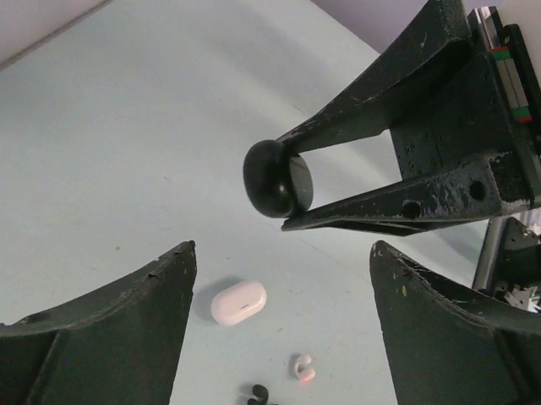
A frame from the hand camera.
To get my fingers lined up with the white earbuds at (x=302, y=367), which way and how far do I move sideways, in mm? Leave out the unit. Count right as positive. 22
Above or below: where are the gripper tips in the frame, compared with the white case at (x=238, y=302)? above
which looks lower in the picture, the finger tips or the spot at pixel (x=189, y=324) the spot at pixel (x=189, y=324)
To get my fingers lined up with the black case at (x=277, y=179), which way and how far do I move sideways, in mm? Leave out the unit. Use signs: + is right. -2
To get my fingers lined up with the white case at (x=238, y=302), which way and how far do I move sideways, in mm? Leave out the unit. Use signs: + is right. -51
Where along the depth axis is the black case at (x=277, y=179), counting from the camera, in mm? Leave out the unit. 173
